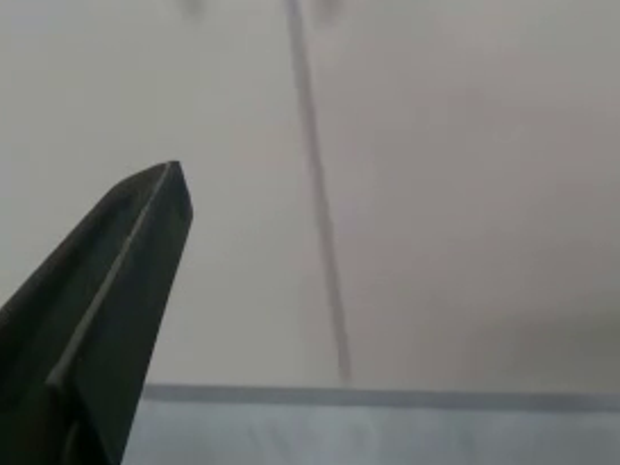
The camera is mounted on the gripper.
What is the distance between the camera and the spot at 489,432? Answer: I'd say 84.6 centimeters.
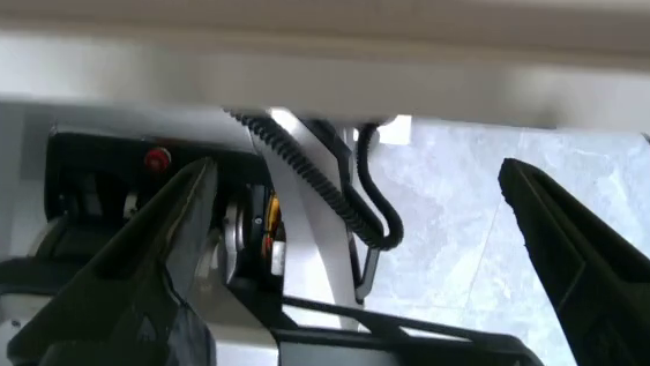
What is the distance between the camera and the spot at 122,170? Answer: I'd say 46.3 centimeters.
